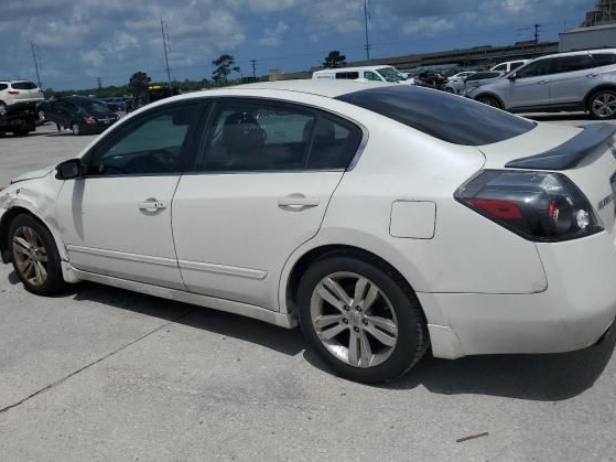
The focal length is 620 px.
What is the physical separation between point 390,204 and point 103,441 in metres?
1.79

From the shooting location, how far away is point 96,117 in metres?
24.8

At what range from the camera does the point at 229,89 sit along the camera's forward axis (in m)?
3.90

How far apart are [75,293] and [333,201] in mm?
2927

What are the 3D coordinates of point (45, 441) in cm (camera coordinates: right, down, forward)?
(-127, 102, 298)

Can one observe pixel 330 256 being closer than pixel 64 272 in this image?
Yes

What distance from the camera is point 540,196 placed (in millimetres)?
2683

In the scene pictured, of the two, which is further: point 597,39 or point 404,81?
point 597,39

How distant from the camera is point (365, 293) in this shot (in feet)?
10.3

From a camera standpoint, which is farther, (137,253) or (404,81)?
(404,81)

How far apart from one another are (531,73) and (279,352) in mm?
15156

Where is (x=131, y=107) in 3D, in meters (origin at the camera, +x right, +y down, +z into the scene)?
(-12.34, -8.64, 42.89)

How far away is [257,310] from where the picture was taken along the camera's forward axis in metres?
3.62

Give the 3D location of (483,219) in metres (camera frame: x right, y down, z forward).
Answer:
(0.77, -0.05, 2.72)

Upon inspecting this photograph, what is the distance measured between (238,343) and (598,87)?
14.6 metres

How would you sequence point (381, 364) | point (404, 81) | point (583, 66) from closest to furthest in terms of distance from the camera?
point (381, 364) < point (583, 66) < point (404, 81)

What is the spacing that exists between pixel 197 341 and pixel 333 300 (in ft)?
3.91

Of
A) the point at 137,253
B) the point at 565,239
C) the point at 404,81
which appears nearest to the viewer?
the point at 565,239

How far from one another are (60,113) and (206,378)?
25.7 meters

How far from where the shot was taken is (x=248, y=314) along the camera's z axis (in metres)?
3.70

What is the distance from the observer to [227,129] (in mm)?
3738

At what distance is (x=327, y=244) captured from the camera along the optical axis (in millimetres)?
3148

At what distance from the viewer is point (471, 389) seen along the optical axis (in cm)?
318
